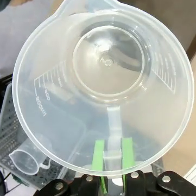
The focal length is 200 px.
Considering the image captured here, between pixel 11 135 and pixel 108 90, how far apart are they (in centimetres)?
53.8

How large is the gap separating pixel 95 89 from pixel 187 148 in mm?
463

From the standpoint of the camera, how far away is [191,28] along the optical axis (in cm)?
42.4

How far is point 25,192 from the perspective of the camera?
75.73 inches

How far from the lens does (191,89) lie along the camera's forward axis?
0.10 meters

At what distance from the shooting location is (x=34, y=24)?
4.755ft

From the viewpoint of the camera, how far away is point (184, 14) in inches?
16.45

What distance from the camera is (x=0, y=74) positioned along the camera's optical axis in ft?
5.54

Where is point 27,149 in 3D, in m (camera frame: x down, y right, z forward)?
(0.151, -0.206, 0.538)

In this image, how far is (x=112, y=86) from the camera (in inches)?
7.92

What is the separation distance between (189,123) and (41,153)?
445 millimetres

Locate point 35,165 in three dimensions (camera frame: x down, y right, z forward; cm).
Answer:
(21.5, -19.6, 57.8)

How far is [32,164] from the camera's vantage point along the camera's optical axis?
23.20 inches

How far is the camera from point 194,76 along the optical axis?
1.543 ft

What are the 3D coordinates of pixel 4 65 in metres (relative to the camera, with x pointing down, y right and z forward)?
(-0.293, -0.857, 1.646)

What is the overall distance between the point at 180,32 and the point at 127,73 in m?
0.33
